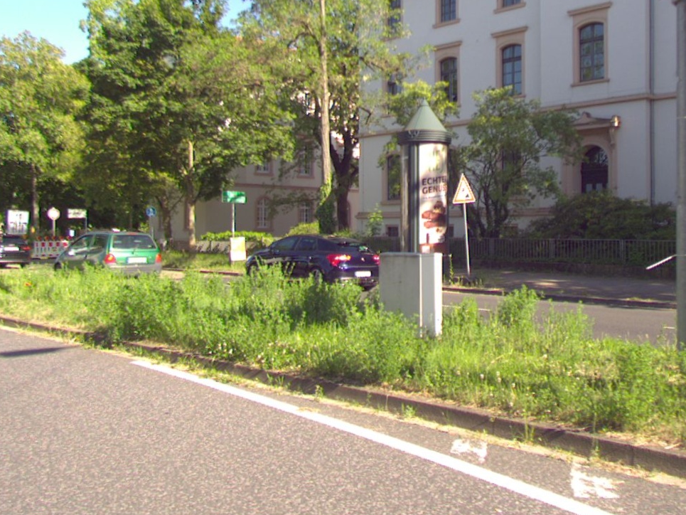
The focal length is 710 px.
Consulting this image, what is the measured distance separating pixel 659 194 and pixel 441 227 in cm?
921

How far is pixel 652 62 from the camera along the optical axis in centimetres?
2475

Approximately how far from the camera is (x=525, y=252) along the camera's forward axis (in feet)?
77.1

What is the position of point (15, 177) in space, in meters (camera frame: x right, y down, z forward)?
(-23.63, -5.76, 53.55)

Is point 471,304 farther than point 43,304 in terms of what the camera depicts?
No

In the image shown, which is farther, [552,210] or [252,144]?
[252,144]

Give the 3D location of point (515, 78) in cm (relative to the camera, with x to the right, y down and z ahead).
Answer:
(740, -746, 2953)

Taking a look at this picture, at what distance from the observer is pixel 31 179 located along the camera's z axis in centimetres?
5384

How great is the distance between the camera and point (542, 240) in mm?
23465

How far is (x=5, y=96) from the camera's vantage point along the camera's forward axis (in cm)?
5047

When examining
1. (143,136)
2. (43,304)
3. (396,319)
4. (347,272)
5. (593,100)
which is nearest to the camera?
(396,319)

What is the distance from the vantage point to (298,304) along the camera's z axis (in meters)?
10.5

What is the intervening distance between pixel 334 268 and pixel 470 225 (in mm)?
9183

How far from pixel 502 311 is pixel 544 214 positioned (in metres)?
20.7

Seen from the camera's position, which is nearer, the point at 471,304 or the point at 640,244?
the point at 471,304

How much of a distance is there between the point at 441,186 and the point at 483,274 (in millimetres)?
2926

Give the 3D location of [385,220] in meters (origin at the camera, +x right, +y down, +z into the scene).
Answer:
(2.16, -1.76, 34.75)

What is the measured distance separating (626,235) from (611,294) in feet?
14.4

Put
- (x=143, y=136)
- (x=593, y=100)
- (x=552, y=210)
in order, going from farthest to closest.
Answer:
(x=143, y=136)
(x=593, y=100)
(x=552, y=210)

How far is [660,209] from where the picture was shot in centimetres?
2055

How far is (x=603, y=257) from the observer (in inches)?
833

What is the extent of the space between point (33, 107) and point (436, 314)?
5100 centimetres

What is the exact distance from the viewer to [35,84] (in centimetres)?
5079
